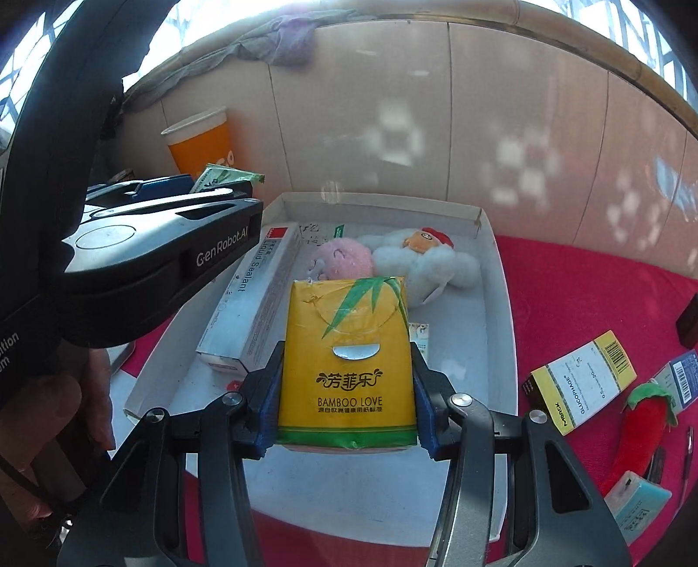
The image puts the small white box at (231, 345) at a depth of 18.2 centimeters.
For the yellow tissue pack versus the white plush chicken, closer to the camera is the yellow tissue pack.
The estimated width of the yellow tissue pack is 4.7 centimeters.
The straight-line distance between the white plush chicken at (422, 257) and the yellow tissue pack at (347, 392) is 12.8 centimeters.
